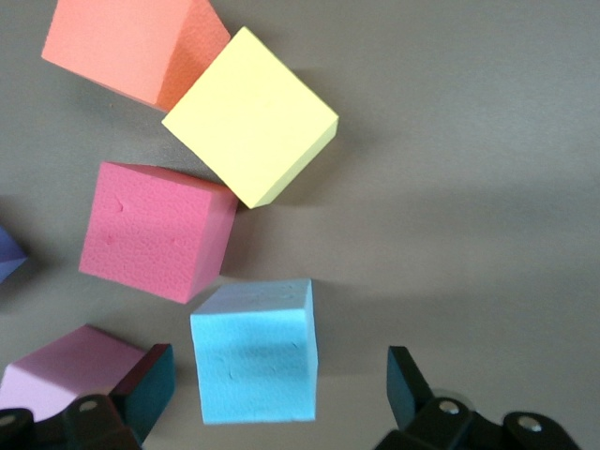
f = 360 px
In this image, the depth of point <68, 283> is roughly 9.9 in.
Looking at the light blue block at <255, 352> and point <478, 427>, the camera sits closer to point <478, 427>.
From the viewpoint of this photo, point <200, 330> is 7.2 in away.
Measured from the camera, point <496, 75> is 8.5 in away.
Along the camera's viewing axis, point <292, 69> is 8.9 in out.
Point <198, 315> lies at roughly 7.2 in from the camera.
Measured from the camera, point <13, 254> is 9.6 in away.
